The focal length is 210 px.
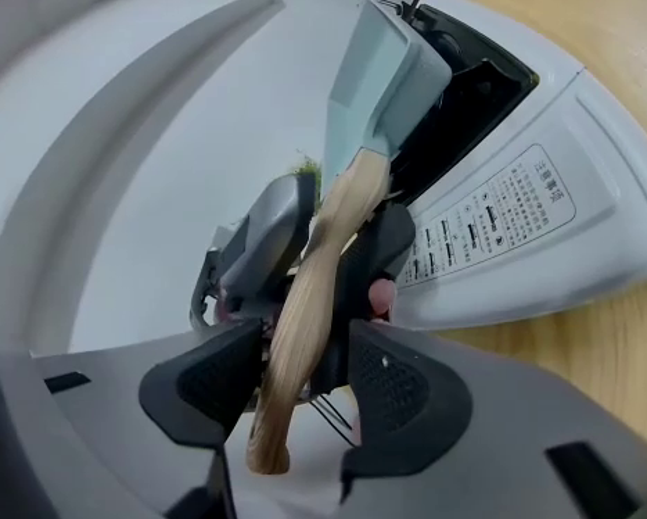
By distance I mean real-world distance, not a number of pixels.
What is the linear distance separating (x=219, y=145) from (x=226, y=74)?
0.410 meters

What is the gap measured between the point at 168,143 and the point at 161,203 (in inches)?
7.85

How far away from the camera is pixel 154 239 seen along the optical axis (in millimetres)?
379

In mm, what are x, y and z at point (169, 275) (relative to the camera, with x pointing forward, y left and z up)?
(376, 319, -45)

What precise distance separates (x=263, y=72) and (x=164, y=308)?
0.899 m

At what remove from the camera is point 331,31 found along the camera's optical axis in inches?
36.06

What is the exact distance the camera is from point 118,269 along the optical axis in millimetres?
338

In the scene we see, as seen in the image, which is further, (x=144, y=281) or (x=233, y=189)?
(x=233, y=189)

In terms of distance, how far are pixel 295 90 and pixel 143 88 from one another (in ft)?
1.805

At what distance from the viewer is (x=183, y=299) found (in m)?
0.377

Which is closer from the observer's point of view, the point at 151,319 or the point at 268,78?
the point at 151,319

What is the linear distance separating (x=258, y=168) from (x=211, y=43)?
0.850 m

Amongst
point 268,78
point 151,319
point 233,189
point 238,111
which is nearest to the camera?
point 151,319

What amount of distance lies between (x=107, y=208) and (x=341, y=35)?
1648mm

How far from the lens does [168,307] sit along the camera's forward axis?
1.191 feet

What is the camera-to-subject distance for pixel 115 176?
0.364 m

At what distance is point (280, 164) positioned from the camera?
522mm

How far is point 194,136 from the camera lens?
0.463 m

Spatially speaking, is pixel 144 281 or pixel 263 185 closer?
pixel 144 281

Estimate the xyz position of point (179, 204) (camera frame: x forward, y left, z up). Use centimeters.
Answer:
(41.3, 34.0, 12.0)

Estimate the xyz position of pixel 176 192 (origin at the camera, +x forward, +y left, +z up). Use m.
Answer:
(0.416, 0.356, 0.153)

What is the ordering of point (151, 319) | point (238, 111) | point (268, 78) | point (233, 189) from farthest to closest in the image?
point (268, 78) → point (238, 111) → point (233, 189) → point (151, 319)

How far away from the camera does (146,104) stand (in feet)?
1.393
